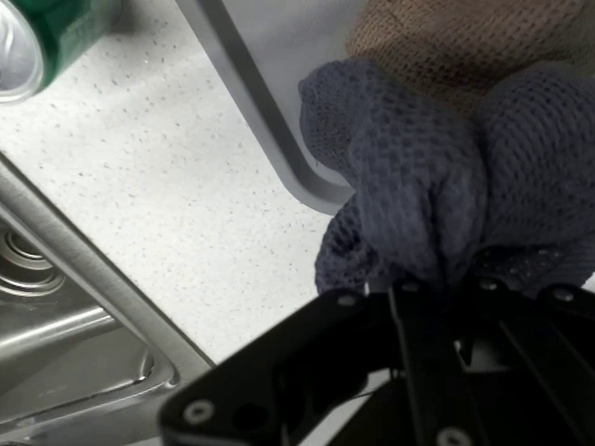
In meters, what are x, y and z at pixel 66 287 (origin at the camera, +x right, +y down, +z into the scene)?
(-0.296, 0.083, 0.619)

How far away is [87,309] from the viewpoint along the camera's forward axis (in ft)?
2.032

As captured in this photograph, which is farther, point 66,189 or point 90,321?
point 90,321

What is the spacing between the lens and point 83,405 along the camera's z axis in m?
0.556

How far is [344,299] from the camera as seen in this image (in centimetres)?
12.0

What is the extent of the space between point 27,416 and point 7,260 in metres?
0.193

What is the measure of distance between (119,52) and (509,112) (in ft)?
0.828

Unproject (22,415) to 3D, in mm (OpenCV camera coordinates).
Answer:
(-329, 232, 586)

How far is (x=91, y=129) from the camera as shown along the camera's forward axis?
1.097ft

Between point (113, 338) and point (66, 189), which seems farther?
point (113, 338)

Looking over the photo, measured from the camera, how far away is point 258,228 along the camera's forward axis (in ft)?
1.265

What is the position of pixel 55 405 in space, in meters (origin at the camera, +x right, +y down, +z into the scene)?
(-0.284, 0.217, 0.571)

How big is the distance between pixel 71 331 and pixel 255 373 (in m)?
0.623

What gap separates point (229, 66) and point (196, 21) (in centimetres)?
3.1

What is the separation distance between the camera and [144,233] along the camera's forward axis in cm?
39.3

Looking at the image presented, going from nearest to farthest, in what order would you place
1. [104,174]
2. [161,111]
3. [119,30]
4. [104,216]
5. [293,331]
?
[293,331]
[119,30]
[161,111]
[104,174]
[104,216]

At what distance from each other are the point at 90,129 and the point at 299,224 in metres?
0.168

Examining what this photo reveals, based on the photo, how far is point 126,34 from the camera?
0.960ft

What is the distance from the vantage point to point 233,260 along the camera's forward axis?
40.8 centimetres

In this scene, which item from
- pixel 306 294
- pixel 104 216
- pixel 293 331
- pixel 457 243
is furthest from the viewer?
pixel 306 294

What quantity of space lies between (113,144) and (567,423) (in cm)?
33.4

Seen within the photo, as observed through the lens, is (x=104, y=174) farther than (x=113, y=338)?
No

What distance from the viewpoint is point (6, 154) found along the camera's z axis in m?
0.349
